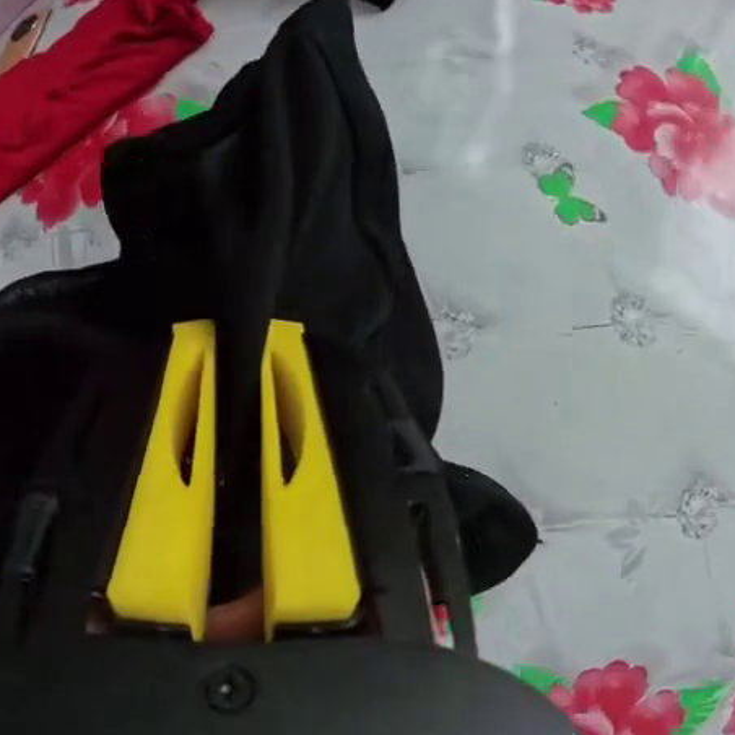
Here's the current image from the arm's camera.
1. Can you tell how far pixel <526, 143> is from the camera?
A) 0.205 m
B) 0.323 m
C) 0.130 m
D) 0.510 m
B
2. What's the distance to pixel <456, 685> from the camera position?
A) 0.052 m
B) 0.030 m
A
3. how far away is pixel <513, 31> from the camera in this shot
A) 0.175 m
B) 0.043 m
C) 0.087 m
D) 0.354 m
D
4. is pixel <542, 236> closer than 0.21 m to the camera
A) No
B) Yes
A
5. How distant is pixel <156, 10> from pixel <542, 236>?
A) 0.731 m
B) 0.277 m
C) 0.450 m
C
